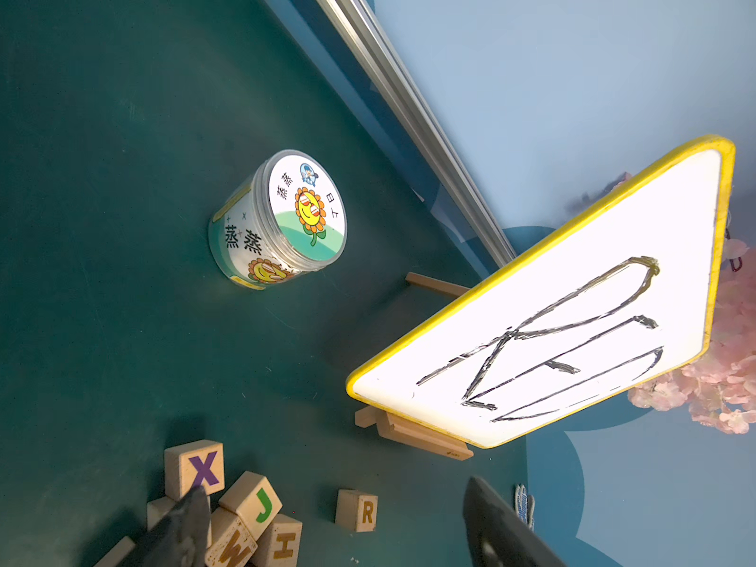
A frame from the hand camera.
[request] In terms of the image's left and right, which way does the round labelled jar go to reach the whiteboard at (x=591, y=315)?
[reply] Right
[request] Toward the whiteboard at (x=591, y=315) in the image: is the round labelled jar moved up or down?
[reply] Down
